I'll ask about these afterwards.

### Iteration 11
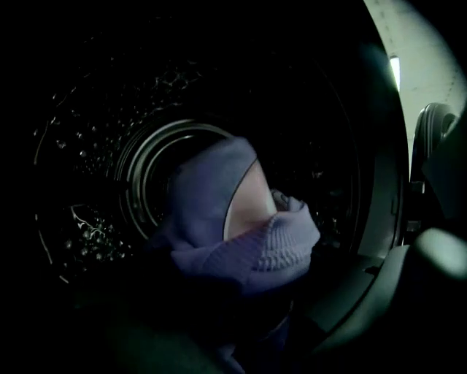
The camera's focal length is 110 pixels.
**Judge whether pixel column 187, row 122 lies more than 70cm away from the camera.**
Nope

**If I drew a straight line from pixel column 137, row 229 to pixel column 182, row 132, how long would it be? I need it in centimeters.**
34.3


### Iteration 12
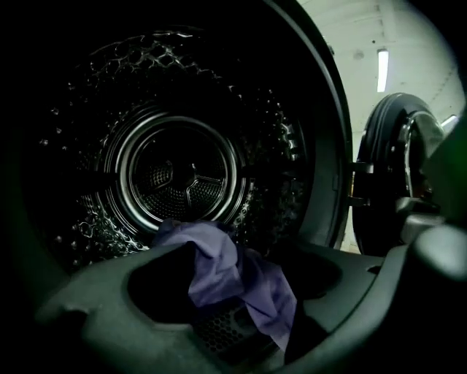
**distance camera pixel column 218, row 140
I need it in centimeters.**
47.6

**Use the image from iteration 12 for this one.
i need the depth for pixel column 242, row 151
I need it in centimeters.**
50.6

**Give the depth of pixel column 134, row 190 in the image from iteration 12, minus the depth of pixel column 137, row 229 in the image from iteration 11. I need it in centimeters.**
6.9

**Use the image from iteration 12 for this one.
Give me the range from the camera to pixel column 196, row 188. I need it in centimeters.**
45.8

